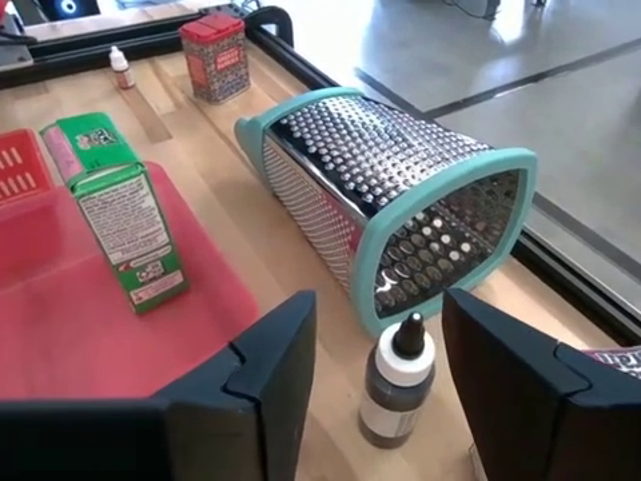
Estimate the distance from the camera to the perforated shiny metal grater @ [405, 198].
1. 240 mm
2. 110 mm
3. 51 mm

1

The small bottle @ [401, 369] — left of the gripper or not?
1. Yes
2. No

2

What is the remaining forward travel for the fingers to reach the small bottle @ [401, 369]?
1. 69 mm
2. 115 mm

1

quick one: wrist camera frame, up or down for the fingers to point at the small bottle @ [401, 369]
1. down
2. up

1

Whether the perforated shiny metal grater @ [405, 198] is to the gripper's right.
1. No
2. Yes

2

